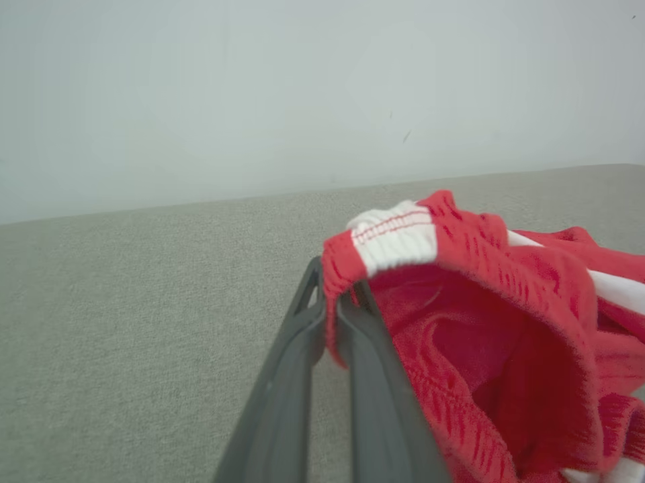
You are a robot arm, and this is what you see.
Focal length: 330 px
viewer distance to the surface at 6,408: 16 cm
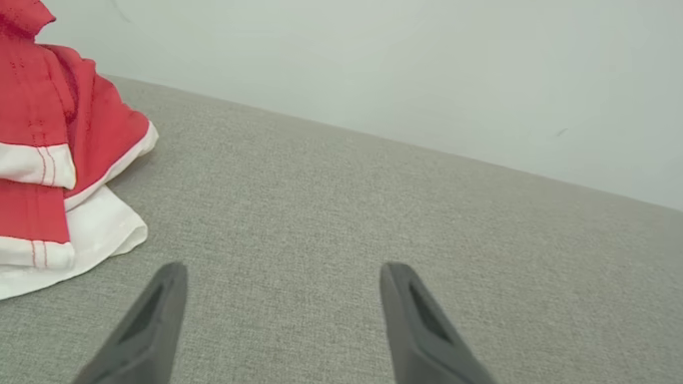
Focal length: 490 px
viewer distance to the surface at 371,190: 35 cm
